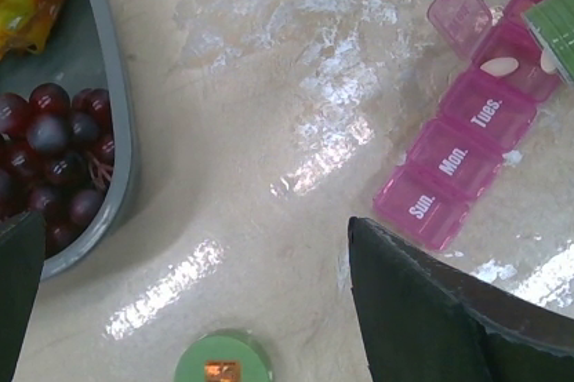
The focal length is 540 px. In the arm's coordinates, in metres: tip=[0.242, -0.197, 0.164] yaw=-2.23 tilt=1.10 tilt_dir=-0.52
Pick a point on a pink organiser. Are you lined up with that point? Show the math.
Pink organiser: at (450, 164)
Where the gripper would land, going straight down: (278, 248)
Offset right in the picture ≈ 0.087 m
Offset up in the picture ≈ 0.037 m
Picture right, in the arm's axes = (cos(yaw), sin(yaw)) = (cos(-2.23), sin(-2.23)) = (-0.612, -0.790)
Picture up, in the arm's axes = (-sin(yaw), cos(yaw)) = (0.790, -0.612)
Move = offset right × picture right + offset up × picture up = 0.087 × (-0.612, -0.790) + 0.037 × (0.790, -0.612) = (-0.024, -0.091) m
New position = tip + move = (0.242, -0.197) + (-0.024, -0.091) = (0.218, -0.288) m
Length of the move = √((-0.024)² + (-0.091)²) = 0.094 m
Lined up (within 0.02 m)? 0.094 ≥ 0.02, so no
